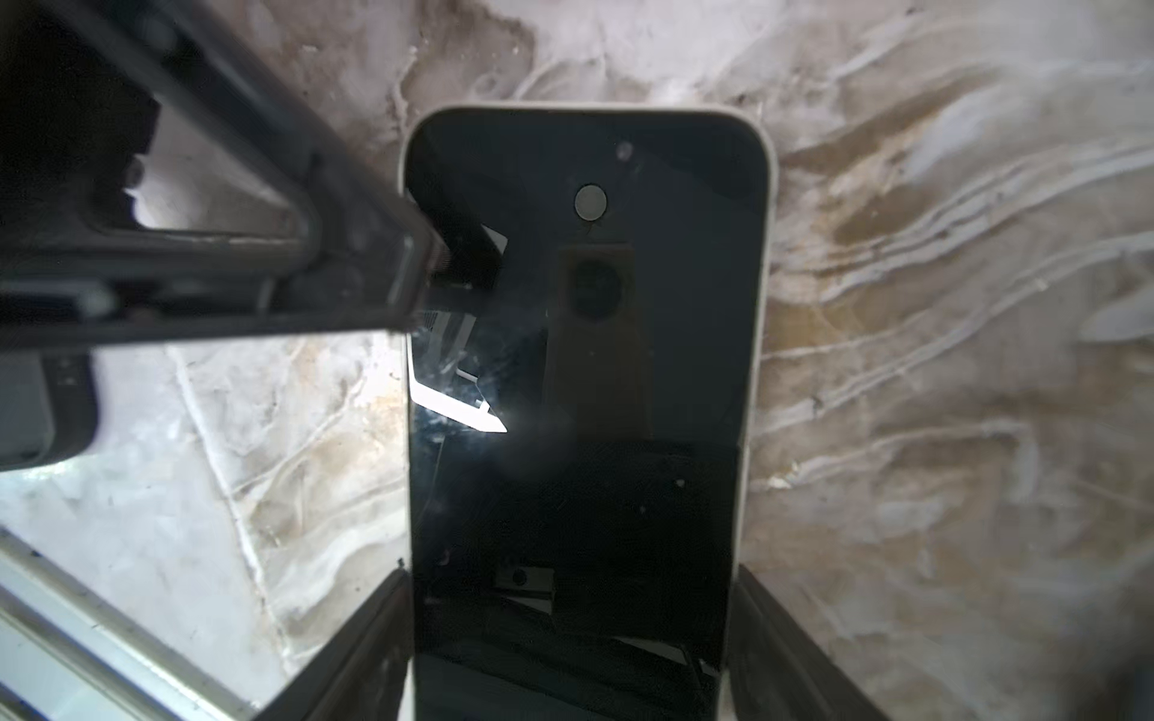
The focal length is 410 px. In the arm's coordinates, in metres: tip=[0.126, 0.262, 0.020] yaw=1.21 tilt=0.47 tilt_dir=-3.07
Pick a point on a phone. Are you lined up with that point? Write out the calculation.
Phone: pixel (581, 312)
Spot straight below the gripper: (571, 572)
Error right in the image ~ 0.003 m
Error up in the image ~ 0.061 m
Image right, in the arm's axes = (cos(yaw), sin(yaw)) = (cos(1.21), sin(1.21)) = (0.353, 0.936)
Image up, in the arm's axes = (-sin(yaw), cos(yaw)) = (-0.936, 0.353)
Move = error right * image right + error up * image up = 0.003 * (0.353, 0.936) + 0.061 * (-0.936, 0.353) = (-0.056, 0.024) m
Target = tip + move = (0.126, 0.262) + (-0.056, 0.024) = (0.070, 0.286) m
Length of the move = sqrt((-0.056)**2 + 0.024**2) = 0.061 m
Lined up (within 0.02 m)? 0.061 >= 0.02, so no
